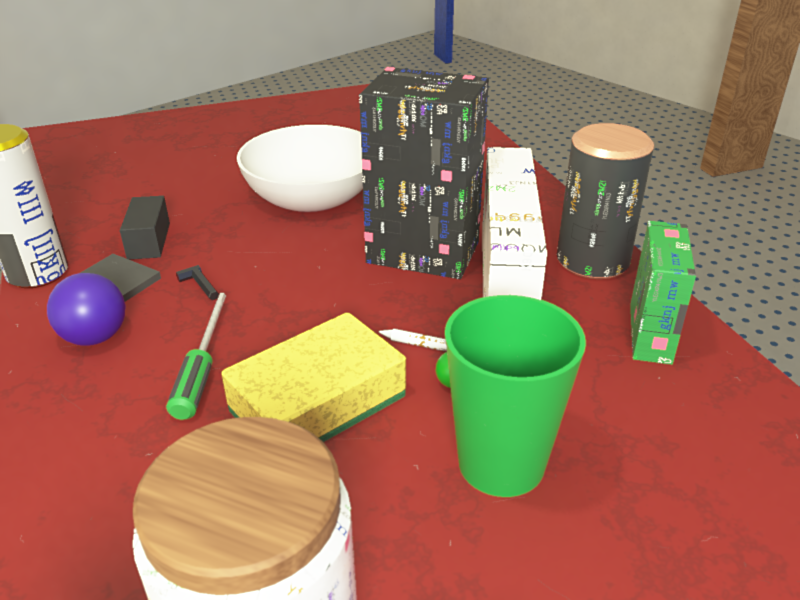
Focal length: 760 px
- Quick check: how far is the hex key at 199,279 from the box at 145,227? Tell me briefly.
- Around 7.8cm.
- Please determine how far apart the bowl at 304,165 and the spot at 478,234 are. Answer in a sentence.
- That's roughly 23.2cm.
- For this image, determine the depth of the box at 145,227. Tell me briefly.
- About 68.8cm from the camera.
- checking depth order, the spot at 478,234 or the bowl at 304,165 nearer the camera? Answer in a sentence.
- It looks like the spot at 478,234 is nearer.
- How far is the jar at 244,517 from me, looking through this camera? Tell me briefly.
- Roughly 28.2cm from the viewpoint.
